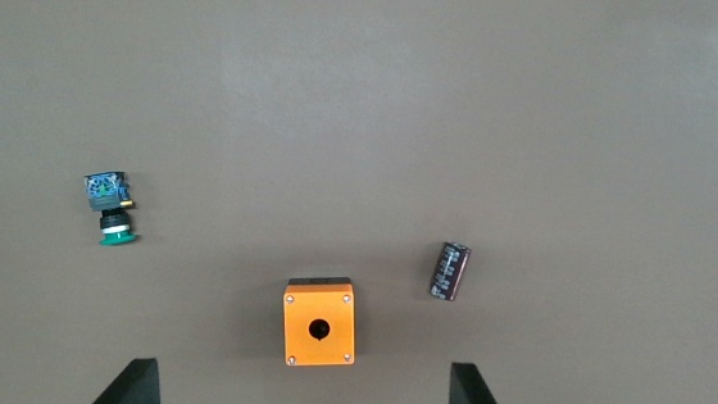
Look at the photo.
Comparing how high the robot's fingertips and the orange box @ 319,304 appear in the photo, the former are lower.
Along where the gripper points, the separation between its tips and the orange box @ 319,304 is 13.5 inches.
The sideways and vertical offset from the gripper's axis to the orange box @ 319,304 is 0.3 inches left and 3.7 inches down.
